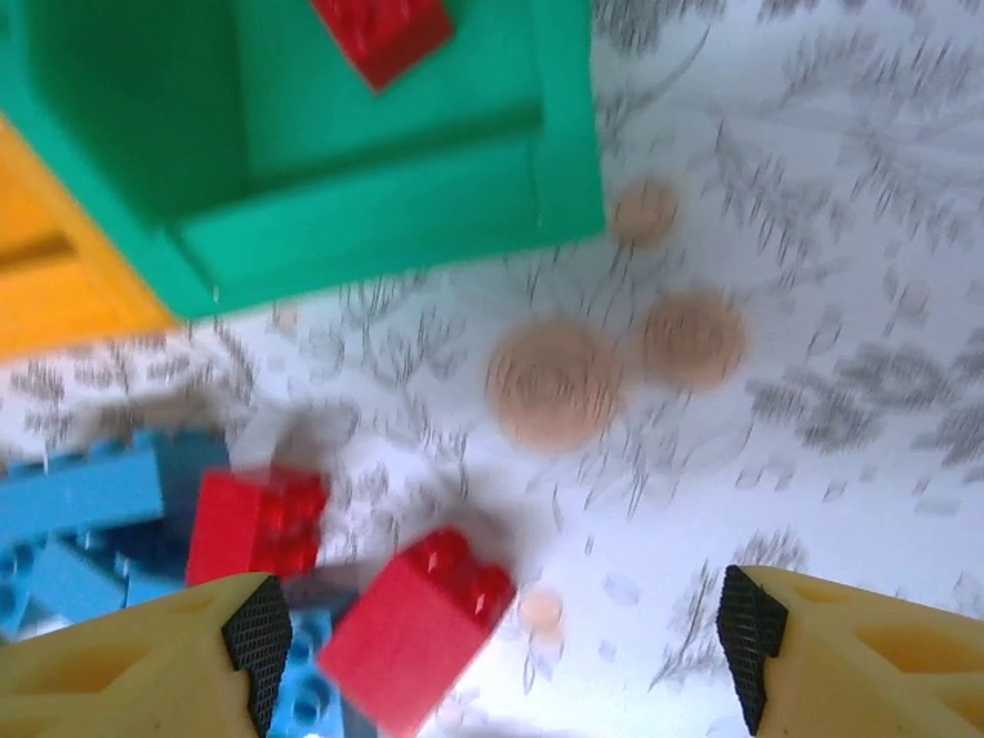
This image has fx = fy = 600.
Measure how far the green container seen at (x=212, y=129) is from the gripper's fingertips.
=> approx. 0.166 metres
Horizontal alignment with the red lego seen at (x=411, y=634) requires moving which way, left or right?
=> left
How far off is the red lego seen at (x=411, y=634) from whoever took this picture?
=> approx. 0.148 metres
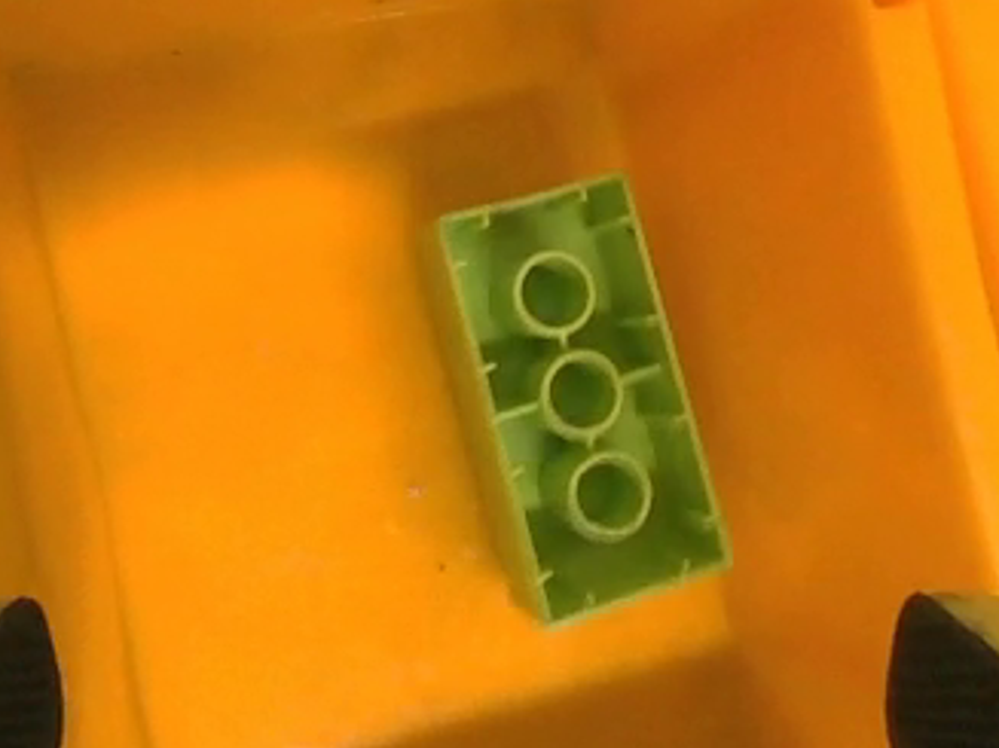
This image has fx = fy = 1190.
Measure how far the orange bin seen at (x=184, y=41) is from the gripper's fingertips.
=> approx. 0.120 metres
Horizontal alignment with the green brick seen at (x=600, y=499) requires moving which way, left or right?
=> right
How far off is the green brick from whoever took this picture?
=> approx. 0.184 metres
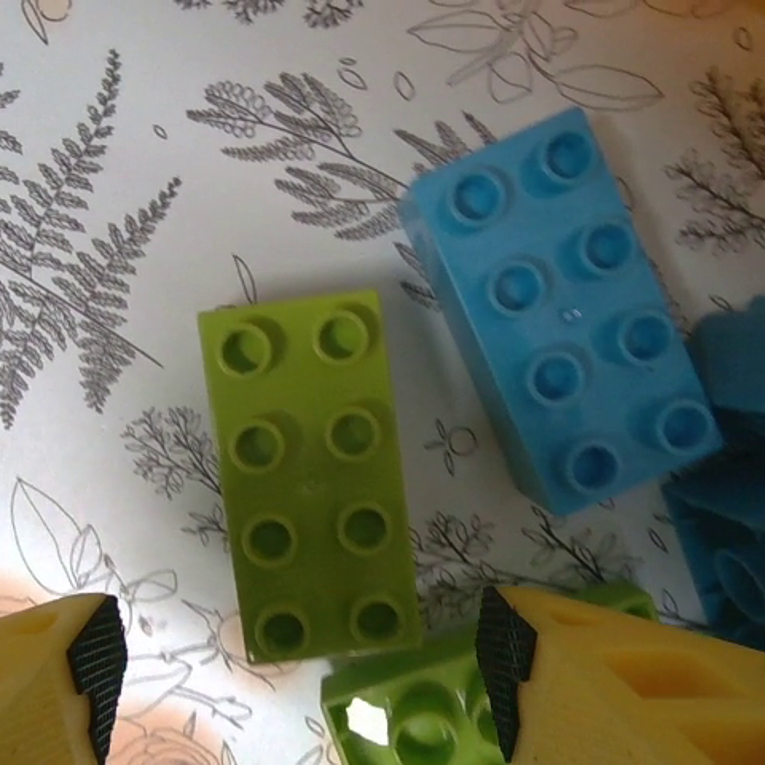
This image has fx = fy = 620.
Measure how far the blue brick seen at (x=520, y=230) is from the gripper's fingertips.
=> approx. 0.072 metres
